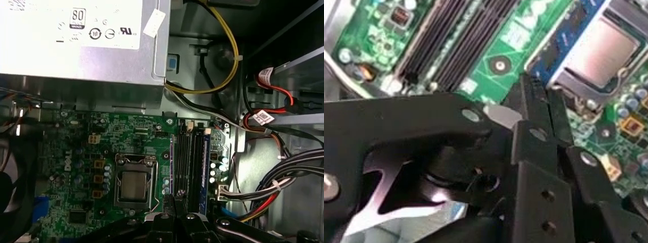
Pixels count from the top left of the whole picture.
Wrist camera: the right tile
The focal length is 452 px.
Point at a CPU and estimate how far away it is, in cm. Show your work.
Pixel: (606, 53)
Endpoints: (584, 78), (621, 28)
Span in pixels = √((621 - 584)² + (78 - 28)²) = 62 px
Actual span ≈ 3.2 cm
Distance = focal length · actual span / span in pixels = 452 · 3.2 / 62 = 23.3 cm
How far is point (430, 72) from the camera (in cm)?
24.7
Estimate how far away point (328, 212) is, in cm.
7.1
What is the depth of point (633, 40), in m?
0.23
